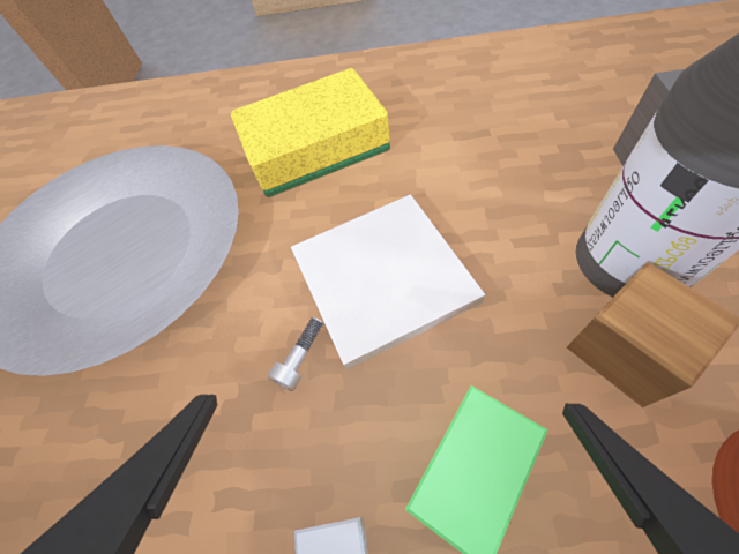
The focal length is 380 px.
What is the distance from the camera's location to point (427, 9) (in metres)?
2.086

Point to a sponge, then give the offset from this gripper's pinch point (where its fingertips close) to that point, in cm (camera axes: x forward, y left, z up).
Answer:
(312,130), offset (12.6, 4.4, 13.3)

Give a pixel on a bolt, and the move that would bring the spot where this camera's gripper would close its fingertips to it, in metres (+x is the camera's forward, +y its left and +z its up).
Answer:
[295,358], offset (0.070, 0.044, -0.001)

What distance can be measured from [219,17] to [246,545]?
9.430ft

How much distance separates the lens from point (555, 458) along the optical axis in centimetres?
16.2

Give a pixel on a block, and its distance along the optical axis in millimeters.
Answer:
(477, 474), 126 millimeters

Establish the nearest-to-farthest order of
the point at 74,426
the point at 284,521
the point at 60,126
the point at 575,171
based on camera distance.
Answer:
the point at 284,521 → the point at 74,426 → the point at 575,171 → the point at 60,126

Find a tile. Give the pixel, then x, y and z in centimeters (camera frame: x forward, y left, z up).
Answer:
(385, 279), at (20.5, -0.9, -0.2)

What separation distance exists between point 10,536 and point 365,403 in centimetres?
16.9

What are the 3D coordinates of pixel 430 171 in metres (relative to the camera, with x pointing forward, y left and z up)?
(0.256, -0.041, 0.072)

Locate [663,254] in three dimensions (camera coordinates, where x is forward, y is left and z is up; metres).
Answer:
(0.159, -0.124, 0.009)

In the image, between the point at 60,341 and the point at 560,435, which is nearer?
the point at 560,435

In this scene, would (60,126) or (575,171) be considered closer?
(575,171)

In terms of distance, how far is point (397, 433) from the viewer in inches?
6.84

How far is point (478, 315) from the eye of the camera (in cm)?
19.9

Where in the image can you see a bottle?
(674,185)

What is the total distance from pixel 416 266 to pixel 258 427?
115mm

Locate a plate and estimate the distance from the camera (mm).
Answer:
(110,256), 243 mm

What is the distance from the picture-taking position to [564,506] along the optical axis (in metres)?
0.153

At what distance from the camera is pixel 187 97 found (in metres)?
0.334

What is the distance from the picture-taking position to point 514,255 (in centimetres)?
21.5

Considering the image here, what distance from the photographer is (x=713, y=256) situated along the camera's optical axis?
153 millimetres

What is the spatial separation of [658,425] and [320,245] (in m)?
0.185
